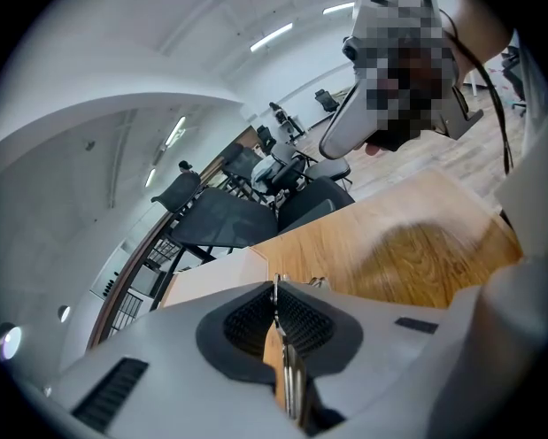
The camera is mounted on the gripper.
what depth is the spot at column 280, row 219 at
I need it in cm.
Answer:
96.6 cm
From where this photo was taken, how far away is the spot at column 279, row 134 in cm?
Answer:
426.4 cm
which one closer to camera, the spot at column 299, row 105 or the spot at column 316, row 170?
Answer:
the spot at column 316, row 170
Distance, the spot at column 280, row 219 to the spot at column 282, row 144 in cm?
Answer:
70.7 cm
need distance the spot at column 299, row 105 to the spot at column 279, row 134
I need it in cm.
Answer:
122.1 cm
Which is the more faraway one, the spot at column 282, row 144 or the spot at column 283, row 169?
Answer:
the spot at column 282, row 144
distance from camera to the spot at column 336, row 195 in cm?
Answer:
72.0 cm
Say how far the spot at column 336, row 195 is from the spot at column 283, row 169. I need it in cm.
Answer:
40.7 cm
